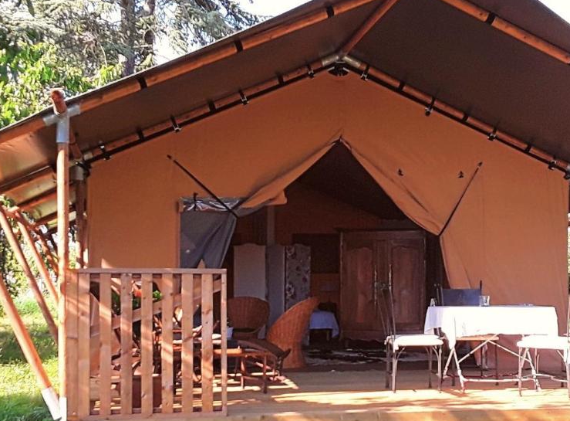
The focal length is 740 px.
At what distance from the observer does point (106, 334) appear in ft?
16.5

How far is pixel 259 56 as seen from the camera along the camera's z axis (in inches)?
241

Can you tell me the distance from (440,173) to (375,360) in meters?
2.44

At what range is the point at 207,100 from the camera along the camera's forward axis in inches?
281

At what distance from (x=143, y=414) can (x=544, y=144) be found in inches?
200

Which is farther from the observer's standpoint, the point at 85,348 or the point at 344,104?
the point at 344,104

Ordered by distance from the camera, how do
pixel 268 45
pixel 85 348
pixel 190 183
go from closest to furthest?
pixel 85 348 → pixel 268 45 → pixel 190 183

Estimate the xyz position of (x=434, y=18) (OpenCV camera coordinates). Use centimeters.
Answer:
(120, -154, 602)

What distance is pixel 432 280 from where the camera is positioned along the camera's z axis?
10602 millimetres

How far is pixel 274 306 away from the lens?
35.3 feet

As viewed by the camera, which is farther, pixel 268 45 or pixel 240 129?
pixel 240 129

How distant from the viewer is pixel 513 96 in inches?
275

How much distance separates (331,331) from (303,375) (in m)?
3.50

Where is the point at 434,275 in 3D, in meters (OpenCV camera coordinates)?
(2.10, 0.91, 10.57)

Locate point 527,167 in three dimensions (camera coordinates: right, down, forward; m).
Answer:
(2.59, -0.46, 8.10)

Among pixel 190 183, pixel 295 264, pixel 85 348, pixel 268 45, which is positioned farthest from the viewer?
pixel 295 264

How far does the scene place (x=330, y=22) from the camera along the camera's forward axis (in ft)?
19.8

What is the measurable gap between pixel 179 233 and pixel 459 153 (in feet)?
10.1

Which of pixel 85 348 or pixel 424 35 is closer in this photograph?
pixel 85 348

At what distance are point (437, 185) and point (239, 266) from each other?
3.75 metres

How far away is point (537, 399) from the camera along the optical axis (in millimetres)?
6029

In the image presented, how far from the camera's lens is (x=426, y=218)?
7772 mm

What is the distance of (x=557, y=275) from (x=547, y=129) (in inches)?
64.6
